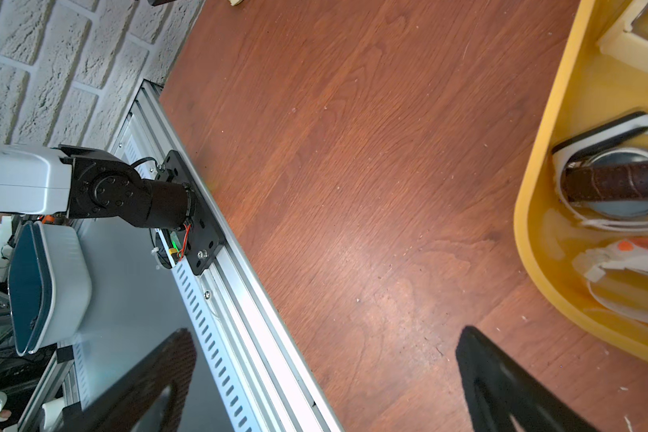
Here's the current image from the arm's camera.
Sideways and up-down adjustment to point the claw at the dark brown strap at column 639, row 180? No need to be exact. Correction is 14 cm to the right and 4 cm up.
Depth reading at the dark brown strap at column 639, row 180? No need to be exact. 12 cm or so.
